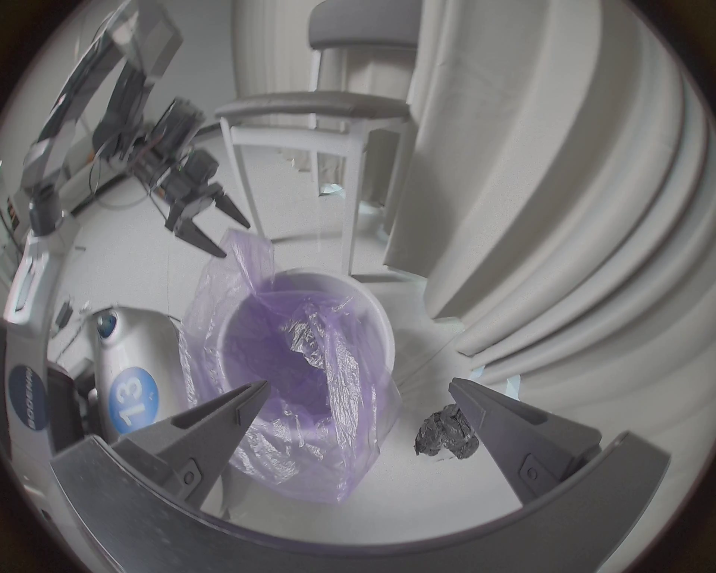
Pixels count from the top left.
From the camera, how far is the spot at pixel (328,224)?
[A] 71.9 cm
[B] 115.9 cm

A

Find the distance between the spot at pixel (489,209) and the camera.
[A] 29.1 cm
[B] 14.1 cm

A

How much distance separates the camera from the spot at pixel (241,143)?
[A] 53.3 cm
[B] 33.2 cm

B

